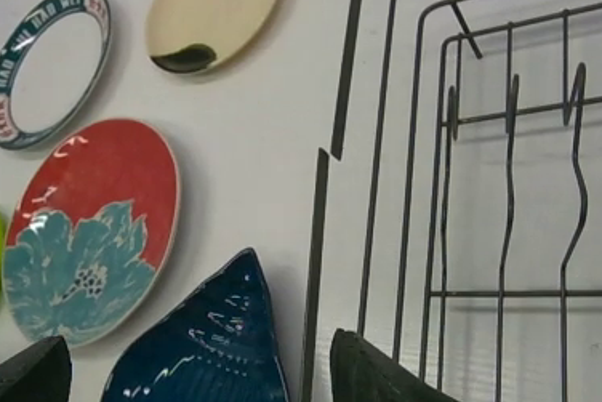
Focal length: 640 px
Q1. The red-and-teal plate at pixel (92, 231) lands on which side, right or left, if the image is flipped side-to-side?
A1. right

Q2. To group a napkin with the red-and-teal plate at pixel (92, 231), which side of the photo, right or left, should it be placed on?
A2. left

